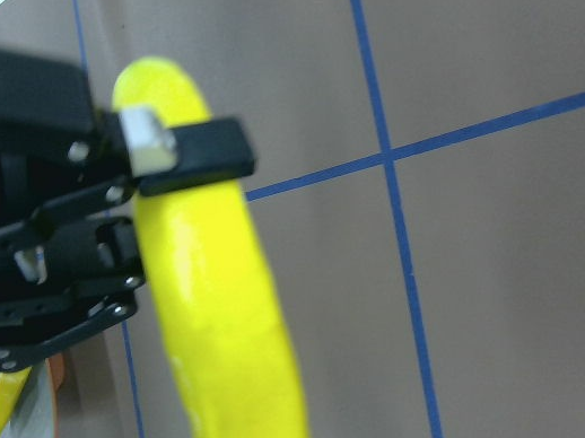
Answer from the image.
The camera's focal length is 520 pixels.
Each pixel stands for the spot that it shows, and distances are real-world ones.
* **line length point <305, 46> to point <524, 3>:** 195 mm
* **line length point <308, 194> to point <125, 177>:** 321 mm
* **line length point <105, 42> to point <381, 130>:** 410 mm
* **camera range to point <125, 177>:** 195 mm
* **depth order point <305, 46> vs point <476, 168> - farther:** point <305, 46>
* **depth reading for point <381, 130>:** 460 mm
